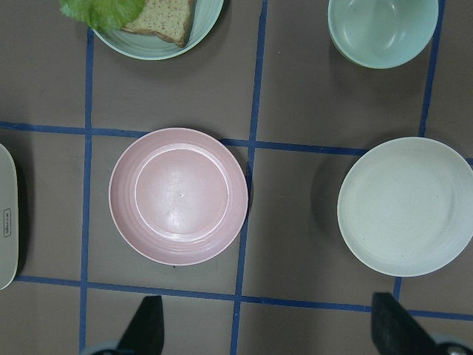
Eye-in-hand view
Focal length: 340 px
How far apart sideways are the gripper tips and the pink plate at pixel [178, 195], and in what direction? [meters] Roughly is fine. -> Left: 0.11 m.
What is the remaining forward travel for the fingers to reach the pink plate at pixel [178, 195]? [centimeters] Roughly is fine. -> 36 cm.
